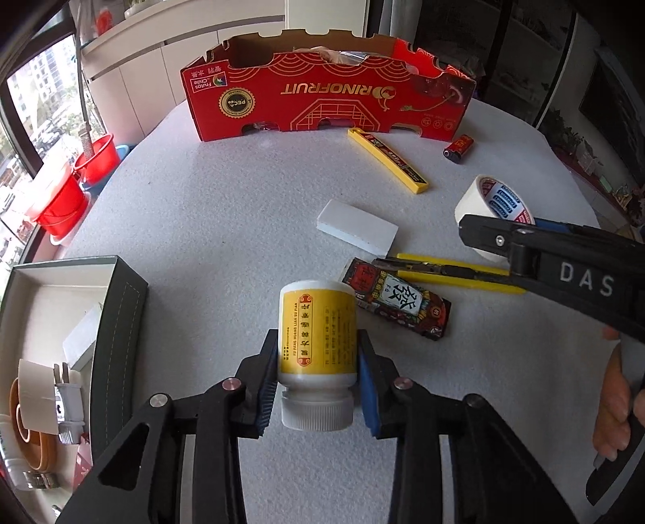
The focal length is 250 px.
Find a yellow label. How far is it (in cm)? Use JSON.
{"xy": [318, 323], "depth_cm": 9.5}
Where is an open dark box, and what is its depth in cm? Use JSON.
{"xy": [116, 323], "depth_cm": 10.1}
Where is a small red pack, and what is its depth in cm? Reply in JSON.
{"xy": [398, 302], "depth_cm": 12.8}
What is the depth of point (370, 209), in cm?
17.3
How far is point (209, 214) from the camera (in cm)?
16.8
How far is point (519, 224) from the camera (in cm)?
7.9
